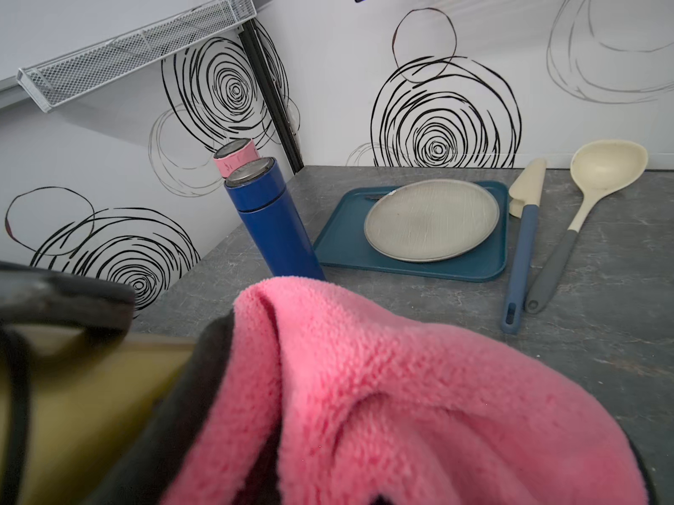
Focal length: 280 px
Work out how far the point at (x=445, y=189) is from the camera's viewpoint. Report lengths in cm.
It's about 51.8 cm away.
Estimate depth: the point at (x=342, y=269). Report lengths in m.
Its depth is about 0.480 m.
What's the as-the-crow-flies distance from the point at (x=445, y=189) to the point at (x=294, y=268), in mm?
I'd say 321 mm.
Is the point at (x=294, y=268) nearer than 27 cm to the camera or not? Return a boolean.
False
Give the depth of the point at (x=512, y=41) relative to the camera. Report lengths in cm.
I'd estimate 47.2 cm.
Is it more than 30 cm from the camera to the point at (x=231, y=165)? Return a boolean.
True
